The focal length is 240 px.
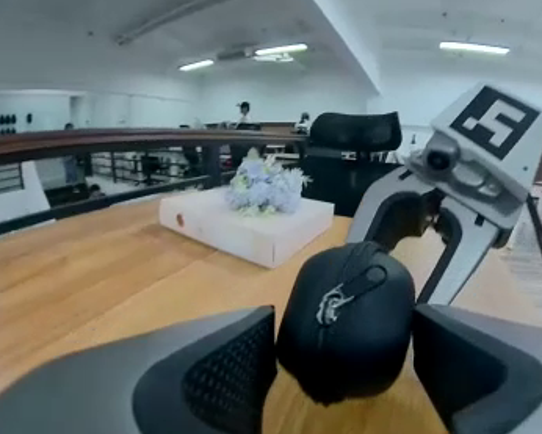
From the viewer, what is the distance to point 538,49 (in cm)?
176.1

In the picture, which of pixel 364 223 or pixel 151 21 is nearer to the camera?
pixel 364 223

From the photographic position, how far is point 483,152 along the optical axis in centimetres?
11.5

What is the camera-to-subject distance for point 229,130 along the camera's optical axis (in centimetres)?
121.0

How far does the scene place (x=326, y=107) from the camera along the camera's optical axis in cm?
437.6

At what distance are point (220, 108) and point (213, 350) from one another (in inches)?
242.67

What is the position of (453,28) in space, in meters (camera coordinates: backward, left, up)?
(-2.442, -2.848, 3.211)

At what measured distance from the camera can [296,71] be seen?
4470 millimetres

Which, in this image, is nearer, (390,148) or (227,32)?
(390,148)

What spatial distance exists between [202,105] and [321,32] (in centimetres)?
463.1

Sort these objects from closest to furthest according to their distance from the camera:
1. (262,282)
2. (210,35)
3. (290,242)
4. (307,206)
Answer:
(262,282) < (290,242) < (307,206) < (210,35)

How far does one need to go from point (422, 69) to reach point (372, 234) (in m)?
4.971

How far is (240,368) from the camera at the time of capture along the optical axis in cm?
8.8

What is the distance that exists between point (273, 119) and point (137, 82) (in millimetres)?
3334

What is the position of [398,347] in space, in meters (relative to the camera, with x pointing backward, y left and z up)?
(-0.089, -0.053, -0.060)

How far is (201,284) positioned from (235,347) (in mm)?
285

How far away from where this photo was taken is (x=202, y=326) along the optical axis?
3.73 inches

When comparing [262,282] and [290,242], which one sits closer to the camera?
[262,282]

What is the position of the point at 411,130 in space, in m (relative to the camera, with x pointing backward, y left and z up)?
(-3.714, -2.566, 1.630)

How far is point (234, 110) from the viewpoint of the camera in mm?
5328

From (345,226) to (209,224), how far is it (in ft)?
1.029

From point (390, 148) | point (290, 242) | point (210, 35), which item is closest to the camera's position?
point (290, 242)

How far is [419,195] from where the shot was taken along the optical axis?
0.162 metres
